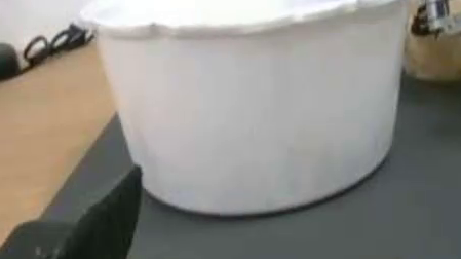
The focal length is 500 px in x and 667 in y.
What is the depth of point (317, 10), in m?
0.26
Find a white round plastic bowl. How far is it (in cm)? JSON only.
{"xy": [254, 75], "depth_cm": 27.5}
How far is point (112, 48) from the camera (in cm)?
29.7
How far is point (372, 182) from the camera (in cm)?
34.6
